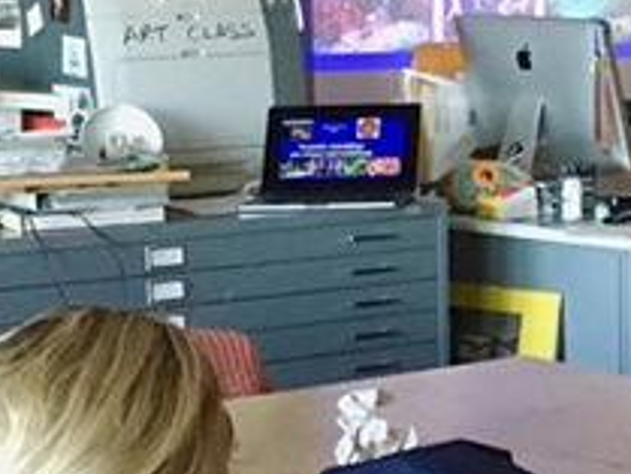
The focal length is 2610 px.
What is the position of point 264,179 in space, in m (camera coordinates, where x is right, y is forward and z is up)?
(-0.10, 5.55, 0.12)

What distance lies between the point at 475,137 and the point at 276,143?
2.23ft

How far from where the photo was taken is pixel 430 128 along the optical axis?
603 cm

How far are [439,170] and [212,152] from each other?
1.94 feet

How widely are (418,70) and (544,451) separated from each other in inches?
118

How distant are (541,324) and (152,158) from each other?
0.90 m

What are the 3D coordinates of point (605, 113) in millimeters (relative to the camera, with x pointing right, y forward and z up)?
(632, 5748, 272)

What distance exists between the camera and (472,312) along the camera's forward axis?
5820 mm

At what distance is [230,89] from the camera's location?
5.63 meters

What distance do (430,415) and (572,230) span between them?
2069 millimetres

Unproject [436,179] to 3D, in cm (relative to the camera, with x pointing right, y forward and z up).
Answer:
(27, 595, 13)

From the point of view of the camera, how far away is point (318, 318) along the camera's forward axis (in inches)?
218

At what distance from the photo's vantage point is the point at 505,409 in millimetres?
3480

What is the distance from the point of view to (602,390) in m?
3.60

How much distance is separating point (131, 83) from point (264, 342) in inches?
23.4

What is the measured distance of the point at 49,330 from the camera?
1.77 m

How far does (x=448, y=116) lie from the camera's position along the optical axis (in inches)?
238

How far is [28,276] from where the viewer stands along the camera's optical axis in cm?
518
